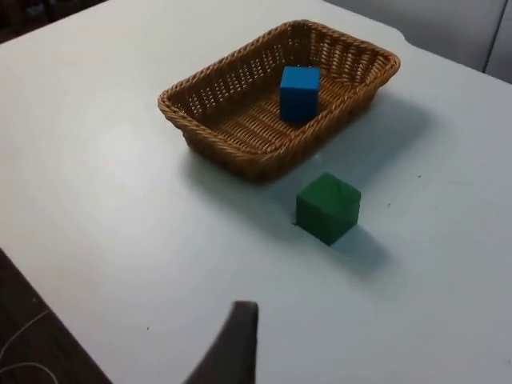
Whats the length of the basket
Answer: 295 millimeters
Looking at this photo, what's the depth of the basket?
Answer: 552 millimeters
From this vantage point, how far off is the green cube?
Answer: 500 millimeters
